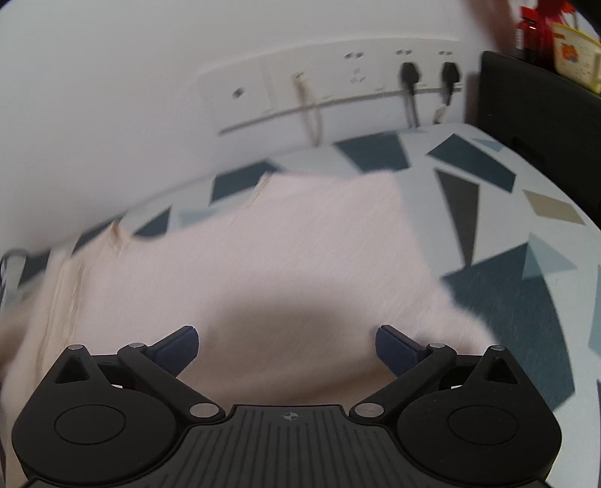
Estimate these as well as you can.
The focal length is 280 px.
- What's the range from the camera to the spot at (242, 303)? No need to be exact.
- 20 centimetres.
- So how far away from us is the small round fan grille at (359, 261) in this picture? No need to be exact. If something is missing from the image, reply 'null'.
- null
